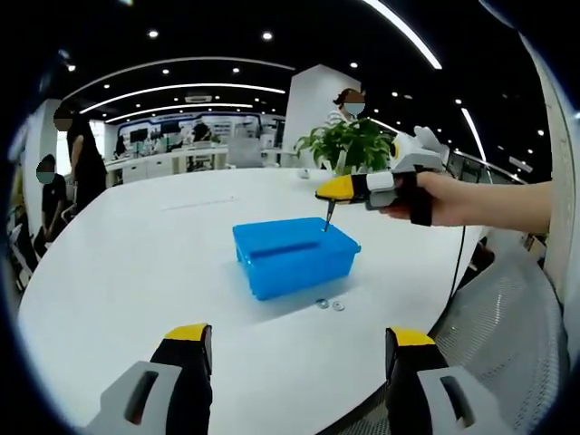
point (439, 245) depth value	18.1 in
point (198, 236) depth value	13.6 in
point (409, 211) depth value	9.2 in
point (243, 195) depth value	23.8 in
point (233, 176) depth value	34.0 in
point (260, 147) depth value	85.9 in
